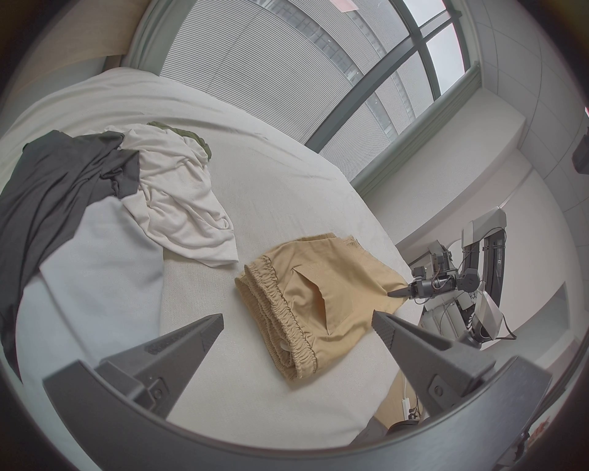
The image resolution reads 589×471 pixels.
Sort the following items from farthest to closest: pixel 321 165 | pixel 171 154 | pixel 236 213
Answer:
pixel 321 165 → pixel 236 213 → pixel 171 154

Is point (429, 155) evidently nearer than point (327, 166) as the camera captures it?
No

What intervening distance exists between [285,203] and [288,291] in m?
0.259

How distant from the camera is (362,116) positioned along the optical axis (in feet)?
3.809

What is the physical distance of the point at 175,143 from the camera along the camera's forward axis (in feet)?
0.640

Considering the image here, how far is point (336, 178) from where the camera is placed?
3.508ft

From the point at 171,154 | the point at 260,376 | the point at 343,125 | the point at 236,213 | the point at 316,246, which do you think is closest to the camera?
the point at 260,376

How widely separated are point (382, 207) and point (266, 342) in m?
2.085

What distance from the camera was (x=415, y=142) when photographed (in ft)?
4.575

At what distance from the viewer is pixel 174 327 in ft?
0.408

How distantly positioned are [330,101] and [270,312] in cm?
156.3

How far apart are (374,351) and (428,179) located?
2.044 m

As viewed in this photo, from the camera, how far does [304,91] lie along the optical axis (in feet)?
3.145

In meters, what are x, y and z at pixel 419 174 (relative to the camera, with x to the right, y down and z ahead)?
(1.502, -0.729, 1.519)

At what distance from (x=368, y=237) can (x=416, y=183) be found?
154.0 cm

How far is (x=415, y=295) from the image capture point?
0.372 m

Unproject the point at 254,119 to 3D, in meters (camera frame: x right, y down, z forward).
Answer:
(-0.233, -0.693, 0.803)

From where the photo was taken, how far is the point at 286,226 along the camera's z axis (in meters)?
0.353

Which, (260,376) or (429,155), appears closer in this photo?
(260,376)

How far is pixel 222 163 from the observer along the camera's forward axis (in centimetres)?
34.2

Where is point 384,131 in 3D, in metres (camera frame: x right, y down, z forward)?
(0.934, -1.081, 1.320)

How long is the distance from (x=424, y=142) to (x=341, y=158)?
1146 millimetres

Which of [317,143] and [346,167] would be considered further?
[346,167]
